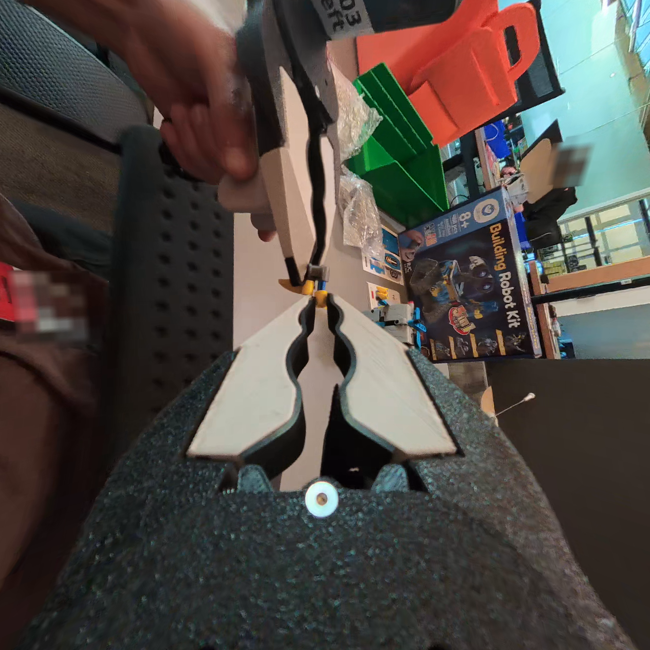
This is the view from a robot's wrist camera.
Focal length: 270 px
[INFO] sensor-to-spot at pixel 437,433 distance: 6.8cm
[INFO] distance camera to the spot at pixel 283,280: 15.9cm
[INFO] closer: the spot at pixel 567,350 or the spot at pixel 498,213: the spot at pixel 498,213
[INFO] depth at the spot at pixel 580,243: 420.5cm
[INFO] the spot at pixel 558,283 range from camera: 243.4cm
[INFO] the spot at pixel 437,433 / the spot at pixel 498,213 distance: 59.0cm
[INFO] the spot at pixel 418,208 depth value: 62.3cm
